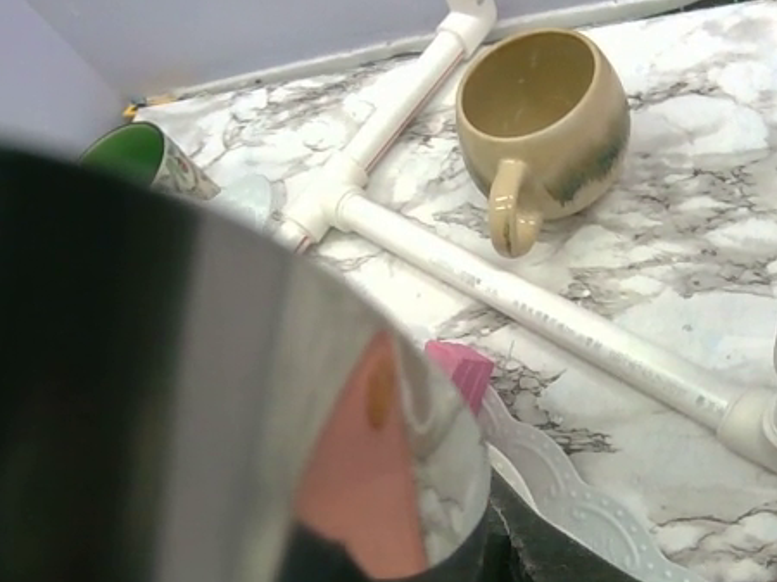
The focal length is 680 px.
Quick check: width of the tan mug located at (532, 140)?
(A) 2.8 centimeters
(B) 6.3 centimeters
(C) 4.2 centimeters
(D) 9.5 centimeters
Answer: (D)
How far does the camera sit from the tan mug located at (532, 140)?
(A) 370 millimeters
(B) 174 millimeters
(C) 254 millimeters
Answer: (A)
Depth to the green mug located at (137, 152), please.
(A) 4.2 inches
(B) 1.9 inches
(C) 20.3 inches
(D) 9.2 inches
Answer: (C)
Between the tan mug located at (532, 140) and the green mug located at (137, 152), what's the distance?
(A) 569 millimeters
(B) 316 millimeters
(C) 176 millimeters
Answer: (B)
